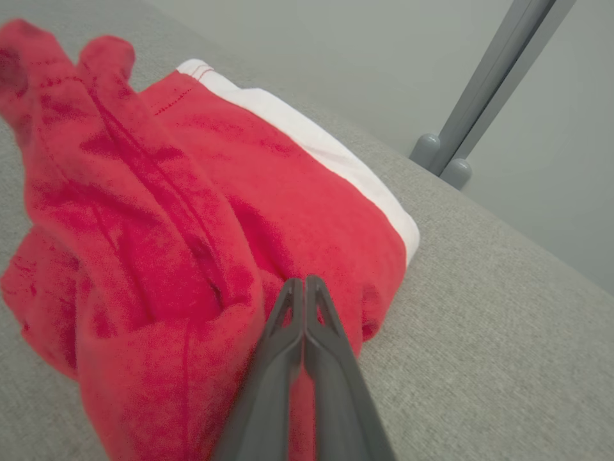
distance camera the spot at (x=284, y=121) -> 0.163 meters
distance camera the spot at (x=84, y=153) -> 0.079 meters
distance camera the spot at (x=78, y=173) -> 0.078 meters
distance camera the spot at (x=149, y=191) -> 0.086 meters
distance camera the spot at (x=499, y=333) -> 0.165 meters
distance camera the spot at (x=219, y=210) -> 0.088 meters
